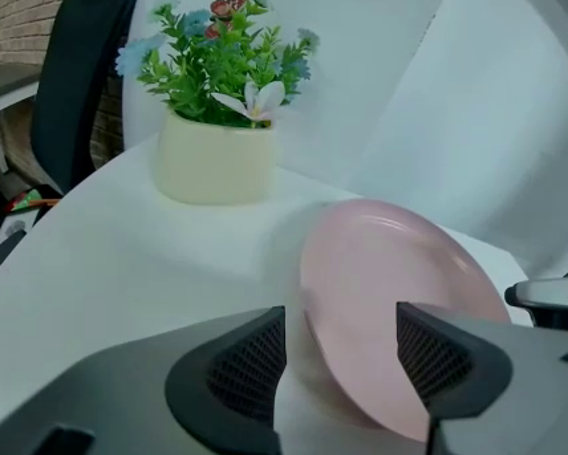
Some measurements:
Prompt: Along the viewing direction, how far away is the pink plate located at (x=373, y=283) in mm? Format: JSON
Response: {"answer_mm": 182}

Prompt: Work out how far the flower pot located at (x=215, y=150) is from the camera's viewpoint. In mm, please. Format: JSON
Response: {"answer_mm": 165}

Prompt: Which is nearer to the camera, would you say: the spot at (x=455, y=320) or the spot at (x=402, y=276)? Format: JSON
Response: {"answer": "spot at (x=455, y=320)"}

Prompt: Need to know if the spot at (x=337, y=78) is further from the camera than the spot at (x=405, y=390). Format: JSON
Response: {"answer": true}

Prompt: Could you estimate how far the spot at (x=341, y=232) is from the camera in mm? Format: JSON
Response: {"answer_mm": 215}

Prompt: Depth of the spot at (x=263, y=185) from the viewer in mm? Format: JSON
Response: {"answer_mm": 217}

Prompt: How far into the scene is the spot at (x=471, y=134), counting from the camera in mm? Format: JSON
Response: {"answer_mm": 311}

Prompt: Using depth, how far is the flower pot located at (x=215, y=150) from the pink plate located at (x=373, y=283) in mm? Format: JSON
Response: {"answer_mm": 189}

